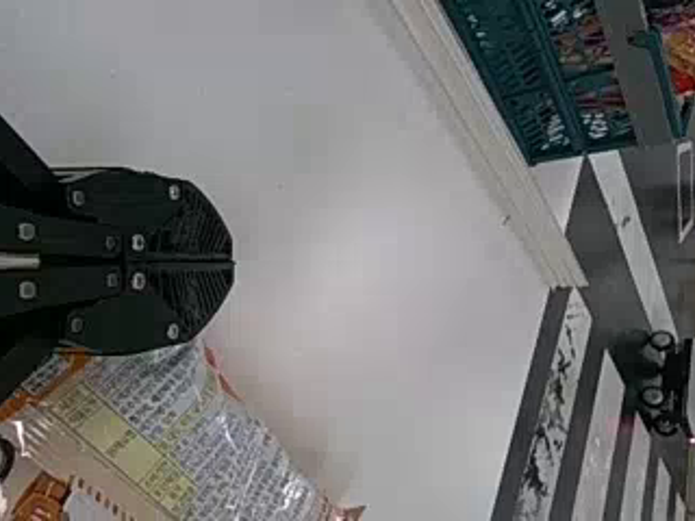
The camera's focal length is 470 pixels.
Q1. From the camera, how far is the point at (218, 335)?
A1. roughly 10.3 inches

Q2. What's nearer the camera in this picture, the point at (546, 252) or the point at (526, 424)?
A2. the point at (546, 252)

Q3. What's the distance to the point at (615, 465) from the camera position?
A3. roughly 124.0 inches

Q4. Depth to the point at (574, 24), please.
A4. roughly 15.1 inches

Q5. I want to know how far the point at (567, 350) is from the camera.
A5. roughly 101.7 inches

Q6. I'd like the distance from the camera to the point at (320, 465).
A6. roughly 12.2 inches

